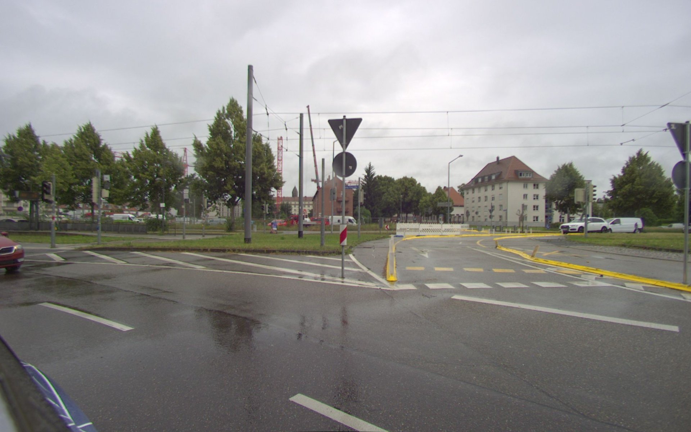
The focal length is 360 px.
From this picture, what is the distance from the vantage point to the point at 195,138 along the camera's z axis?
40009mm

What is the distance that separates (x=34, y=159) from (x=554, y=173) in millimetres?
80154

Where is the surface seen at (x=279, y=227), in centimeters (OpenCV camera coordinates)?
(-864, 176, 5149)

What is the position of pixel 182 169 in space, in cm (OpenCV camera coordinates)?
(-1941, -544, 4418)

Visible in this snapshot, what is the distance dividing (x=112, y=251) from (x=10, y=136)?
47.0m

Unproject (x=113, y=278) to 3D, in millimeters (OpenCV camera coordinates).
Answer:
(-5529, 1505, 8771)

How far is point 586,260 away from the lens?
35.0 feet

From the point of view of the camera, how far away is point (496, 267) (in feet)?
30.6

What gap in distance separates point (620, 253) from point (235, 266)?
12847 mm

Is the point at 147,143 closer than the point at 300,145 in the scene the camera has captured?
No

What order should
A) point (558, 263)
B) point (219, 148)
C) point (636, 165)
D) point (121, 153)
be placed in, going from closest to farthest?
1. point (558, 263)
2. point (219, 148)
3. point (121, 153)
4. point (636, 165)

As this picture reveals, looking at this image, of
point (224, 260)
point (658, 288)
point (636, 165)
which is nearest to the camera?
point (658, 288)

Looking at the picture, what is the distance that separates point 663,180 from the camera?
164ft

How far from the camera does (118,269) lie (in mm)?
10240

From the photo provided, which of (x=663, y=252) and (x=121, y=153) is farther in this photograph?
(x=121, y=153)

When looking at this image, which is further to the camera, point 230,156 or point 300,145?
point 230,156

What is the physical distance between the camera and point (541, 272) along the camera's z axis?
27.9 feet

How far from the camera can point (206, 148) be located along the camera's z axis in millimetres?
43291

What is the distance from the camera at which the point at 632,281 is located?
759 cm

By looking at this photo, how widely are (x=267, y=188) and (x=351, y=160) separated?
34.2 metres

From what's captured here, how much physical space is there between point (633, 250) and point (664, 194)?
52.4 meters

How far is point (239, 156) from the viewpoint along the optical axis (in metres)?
39.0

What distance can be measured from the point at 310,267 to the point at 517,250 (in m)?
8.16
